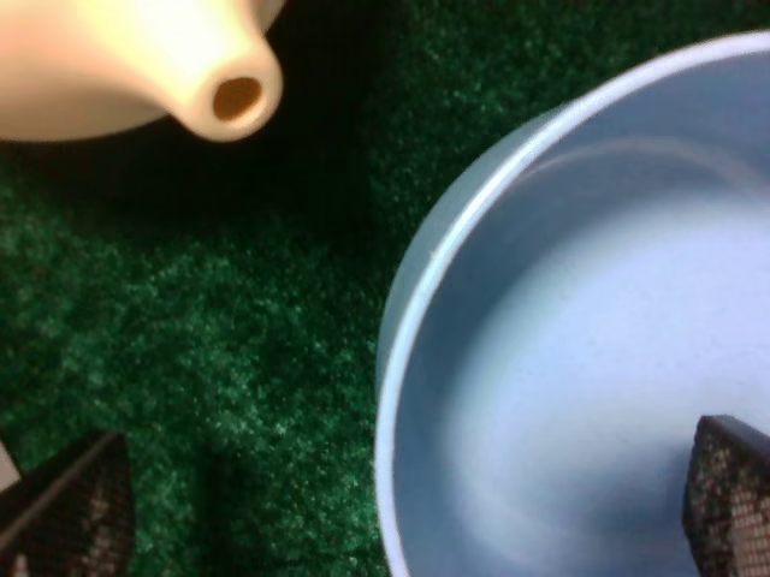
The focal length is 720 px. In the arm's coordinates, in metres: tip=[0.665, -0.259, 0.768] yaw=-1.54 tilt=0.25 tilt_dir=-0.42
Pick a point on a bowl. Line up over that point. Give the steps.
Bowl: at (578, 362)
Spot straight below the gripper: (410, 479)
Gap right in the image ≈ 0.041 m
Gap up in the image ≈ 0.010 m
Image right, in the arm's axes = (cos(yaw), sin(yaw)) = (cos(-1.54), sin(-1.54)) = (0.031, -1.000)
Image up, in the arm's axes = (-sin(yaw), cos(yaw)) = (1.000, 0.031)
Move = gap right × image right + gap up × image up = 0.041 × (0.031, -1.000) + 0.010 × (1.000, 0.031) = (0.011, -0.041) m
New position = tip + move = (0.665, -0.259) + (0.011, -0.041) = (0.676, -0.300) m
Distance to move = √(0.011² + (-0.041)²) = 0.042 m
Lined up to begin with (within 0.02 m)? 0.042 ≥ 0.02, so no
